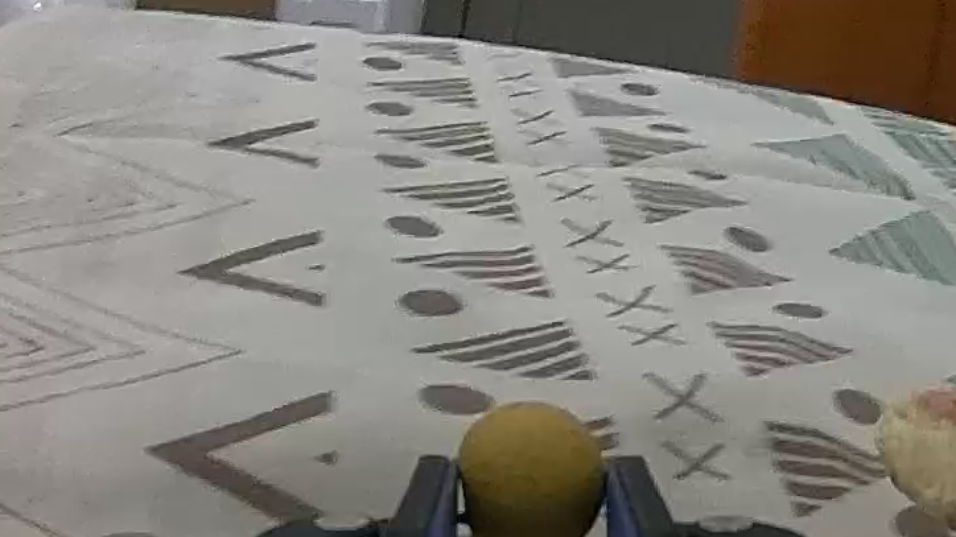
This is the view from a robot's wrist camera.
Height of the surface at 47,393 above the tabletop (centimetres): 0
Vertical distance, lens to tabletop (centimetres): 17
